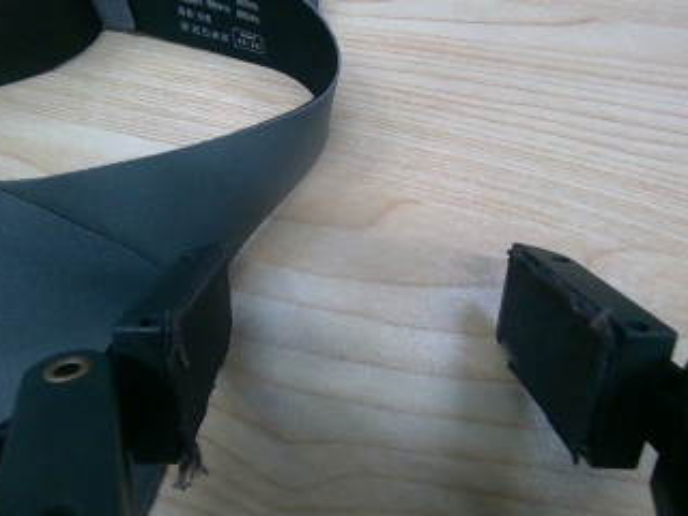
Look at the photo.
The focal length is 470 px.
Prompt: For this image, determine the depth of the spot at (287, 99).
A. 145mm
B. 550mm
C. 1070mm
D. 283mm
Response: A. 145mm

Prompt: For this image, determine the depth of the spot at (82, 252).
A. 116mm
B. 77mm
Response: B. 77mm

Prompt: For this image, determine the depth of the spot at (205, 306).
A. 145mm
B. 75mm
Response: B. 75mm

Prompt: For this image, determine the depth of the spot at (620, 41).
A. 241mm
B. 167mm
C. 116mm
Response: B. 167mm

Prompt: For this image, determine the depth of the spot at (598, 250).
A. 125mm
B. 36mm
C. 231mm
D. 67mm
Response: A. 125mm

